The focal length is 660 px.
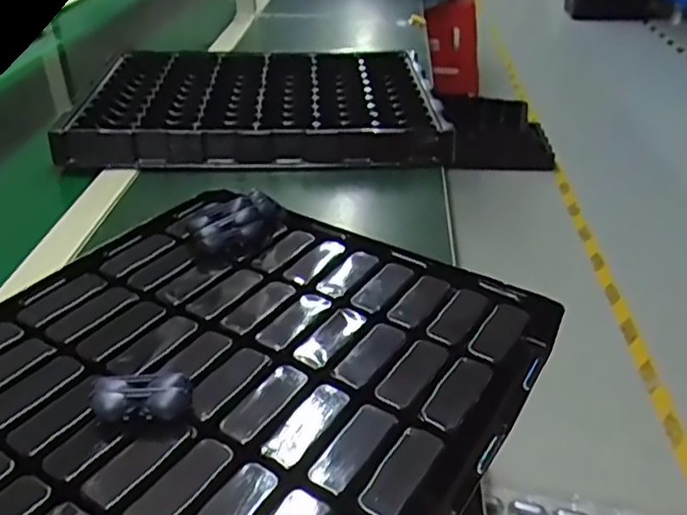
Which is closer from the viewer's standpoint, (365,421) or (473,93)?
(365,421)

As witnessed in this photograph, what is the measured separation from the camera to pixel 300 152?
763mm

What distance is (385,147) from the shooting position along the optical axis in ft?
2.50

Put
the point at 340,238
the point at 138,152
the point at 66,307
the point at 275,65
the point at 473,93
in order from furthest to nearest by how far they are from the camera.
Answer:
the point at 473,93
the point at 275,65
the point at 138,152
the point at 340,238
the point at 66,307

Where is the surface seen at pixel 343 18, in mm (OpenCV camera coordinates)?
(-1, -686, 1887)

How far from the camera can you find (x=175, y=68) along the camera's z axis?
0.95 m

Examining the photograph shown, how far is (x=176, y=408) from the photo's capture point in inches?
14.85

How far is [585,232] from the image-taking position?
6.857ft

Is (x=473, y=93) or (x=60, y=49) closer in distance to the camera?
(x=60, y=49)

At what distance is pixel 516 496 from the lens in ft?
3.56

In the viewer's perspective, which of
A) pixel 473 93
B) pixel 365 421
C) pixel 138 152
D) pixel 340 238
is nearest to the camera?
pixel 365 421

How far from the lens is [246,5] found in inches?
51.33

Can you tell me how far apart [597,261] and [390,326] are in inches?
63.78

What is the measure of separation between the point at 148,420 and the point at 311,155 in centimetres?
44.8

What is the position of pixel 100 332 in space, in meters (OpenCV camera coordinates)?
(-0.165, 0.051, 0.446)

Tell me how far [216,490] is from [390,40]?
46.14 inches

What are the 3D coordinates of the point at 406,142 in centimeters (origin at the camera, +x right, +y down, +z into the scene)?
(7.3, -13.4, 76.7)

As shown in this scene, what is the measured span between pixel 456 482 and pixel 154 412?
0.18 metres

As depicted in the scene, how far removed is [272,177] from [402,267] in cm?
28.4

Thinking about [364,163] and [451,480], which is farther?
[364,163]

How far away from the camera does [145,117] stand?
0.80 m

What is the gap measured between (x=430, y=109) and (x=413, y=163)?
86 millimetres

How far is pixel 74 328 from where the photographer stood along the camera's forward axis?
0.45 m
